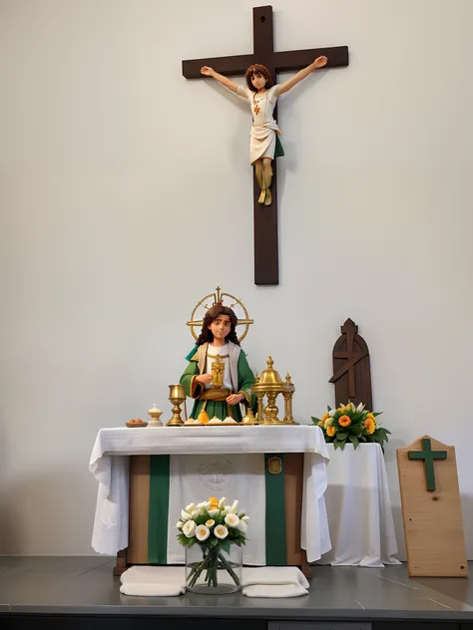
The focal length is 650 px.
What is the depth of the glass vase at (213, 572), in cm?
310.0
